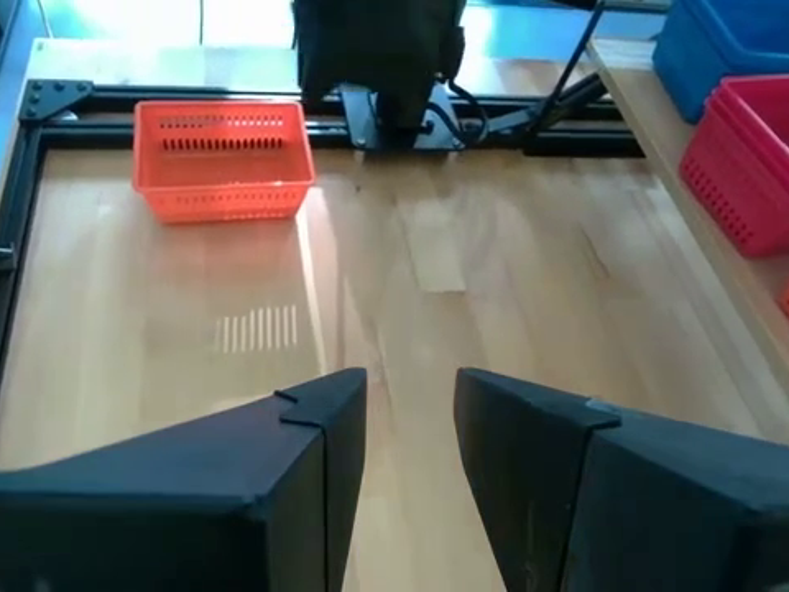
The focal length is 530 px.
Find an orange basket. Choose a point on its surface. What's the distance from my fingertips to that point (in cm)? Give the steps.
Where the fingertips would meet: at (414, 397), depth ~ 11.0 cm
Orange basket: at (222, 155), depth ~ 55.3 cm
Ahead = object depth - fingertip depth = 55.3 - 11.0 = 44.3 cm
Right of the fingertips ~ -15.8 cm
Down from the fingertips ~ -17.4 cm
Distance = sqrt(ahead**2 + right**2 + down**2) = sqrt(44.3**2 + (-15.8)**2 + (-17.4)**2) = 50.1 cm
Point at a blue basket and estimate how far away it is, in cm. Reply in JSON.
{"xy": [727, 38], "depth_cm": 40.0}
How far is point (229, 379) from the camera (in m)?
0.432
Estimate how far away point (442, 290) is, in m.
0.515
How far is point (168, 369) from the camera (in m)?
0.429
